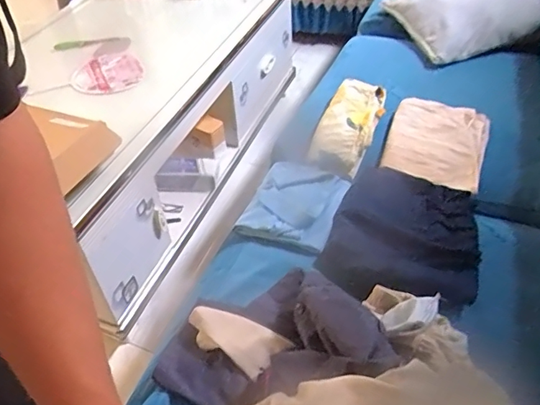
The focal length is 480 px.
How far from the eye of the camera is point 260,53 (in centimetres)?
189.8

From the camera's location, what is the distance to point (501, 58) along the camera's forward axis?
1.423 metres

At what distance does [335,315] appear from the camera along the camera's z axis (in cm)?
68.5

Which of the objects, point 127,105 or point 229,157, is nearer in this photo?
point 229,157

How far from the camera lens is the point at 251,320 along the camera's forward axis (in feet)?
2.548

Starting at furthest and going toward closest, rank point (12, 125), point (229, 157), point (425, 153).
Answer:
point (229, 157), point (425, 153), point (12, 125)

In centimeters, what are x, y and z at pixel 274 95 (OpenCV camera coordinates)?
(1.6, -41.9, 187.2)

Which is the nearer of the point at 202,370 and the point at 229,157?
the point at 202,370

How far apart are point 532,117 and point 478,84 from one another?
220 mm

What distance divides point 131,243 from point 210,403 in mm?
594

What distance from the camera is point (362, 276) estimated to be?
84.3 cm

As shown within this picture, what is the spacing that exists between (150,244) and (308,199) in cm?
50.2

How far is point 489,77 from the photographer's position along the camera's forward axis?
1364 millimetres

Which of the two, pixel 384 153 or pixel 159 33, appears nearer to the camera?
pixel 384 153

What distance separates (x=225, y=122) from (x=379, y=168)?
751 millimetres

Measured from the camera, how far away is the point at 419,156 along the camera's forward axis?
1.112 m

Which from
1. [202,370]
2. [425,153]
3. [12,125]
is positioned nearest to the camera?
[12,125]

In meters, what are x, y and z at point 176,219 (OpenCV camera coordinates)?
(-0.283, 0.052, 1.428)

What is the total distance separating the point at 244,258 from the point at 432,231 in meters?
0.360

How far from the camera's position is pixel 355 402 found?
0.562m

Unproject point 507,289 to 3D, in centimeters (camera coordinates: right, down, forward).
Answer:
(44.2, 16.2, 91.3)

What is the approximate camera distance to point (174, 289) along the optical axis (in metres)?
1.437

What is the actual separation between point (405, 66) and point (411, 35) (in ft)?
0.407
